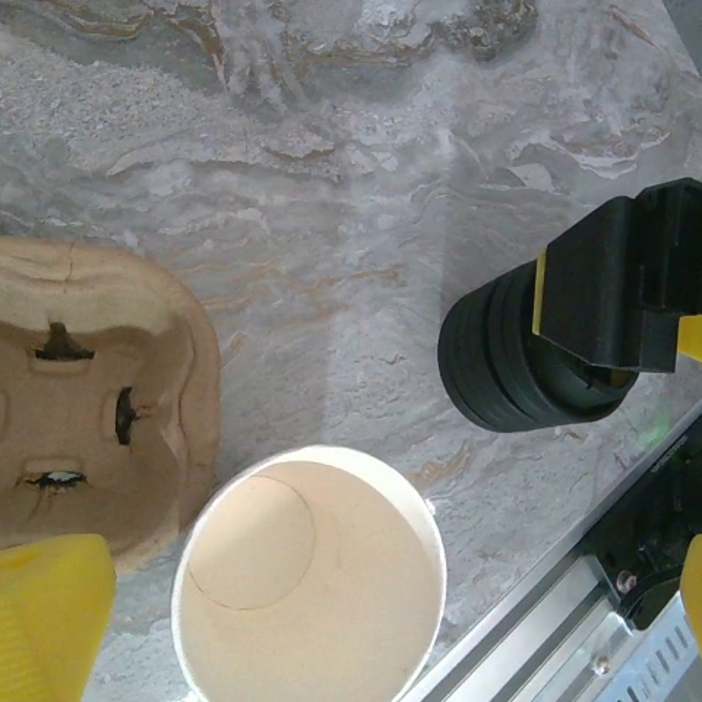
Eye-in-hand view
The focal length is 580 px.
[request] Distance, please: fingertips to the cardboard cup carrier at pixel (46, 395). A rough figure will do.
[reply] Approximately 7 inches
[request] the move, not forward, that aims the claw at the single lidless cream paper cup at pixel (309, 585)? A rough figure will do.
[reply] 2 inches left, 6 inches down
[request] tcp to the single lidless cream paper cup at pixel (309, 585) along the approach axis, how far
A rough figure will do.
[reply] Approximately 5 inches
